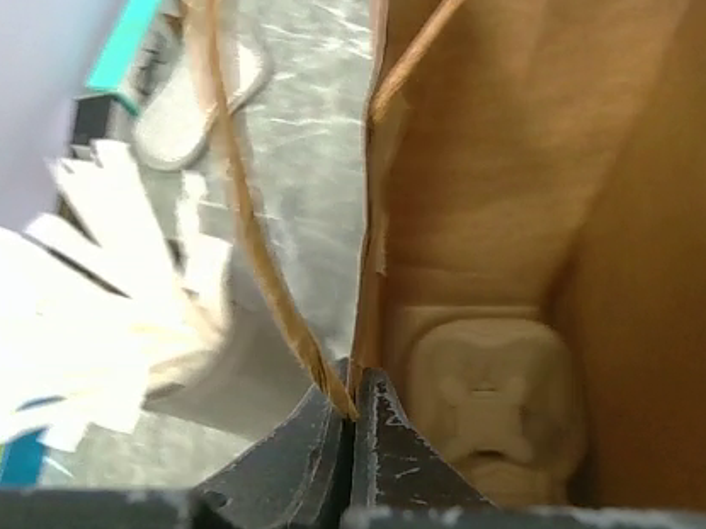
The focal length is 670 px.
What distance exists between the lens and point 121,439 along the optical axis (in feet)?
1.82

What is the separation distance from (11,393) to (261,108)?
38.1 cm

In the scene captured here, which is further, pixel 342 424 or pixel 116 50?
pixel 116 50

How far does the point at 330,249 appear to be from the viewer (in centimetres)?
55.5

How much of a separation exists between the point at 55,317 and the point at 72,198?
0.07 metres

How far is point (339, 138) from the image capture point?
0.59 meters

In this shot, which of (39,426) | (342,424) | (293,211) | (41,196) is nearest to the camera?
(342,424)

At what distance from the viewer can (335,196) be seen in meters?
0.57

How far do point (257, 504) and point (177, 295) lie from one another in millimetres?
272

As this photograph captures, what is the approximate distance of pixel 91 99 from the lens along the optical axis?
65.1 cm

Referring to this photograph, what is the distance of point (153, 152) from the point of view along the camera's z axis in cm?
64.1

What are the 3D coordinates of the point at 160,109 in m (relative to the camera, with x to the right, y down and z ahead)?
(-0.184, -0.148, 0.658)

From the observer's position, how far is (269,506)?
0.241 feet

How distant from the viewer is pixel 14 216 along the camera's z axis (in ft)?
1.99

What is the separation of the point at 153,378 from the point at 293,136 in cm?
30.7

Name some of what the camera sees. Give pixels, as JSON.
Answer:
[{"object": "pulp cup carrier", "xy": [483, 393]}]

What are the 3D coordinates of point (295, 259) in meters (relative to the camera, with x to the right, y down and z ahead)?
(-0.048, -0.004, 0.563)

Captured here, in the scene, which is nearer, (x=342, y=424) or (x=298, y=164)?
(x=342, y=424)
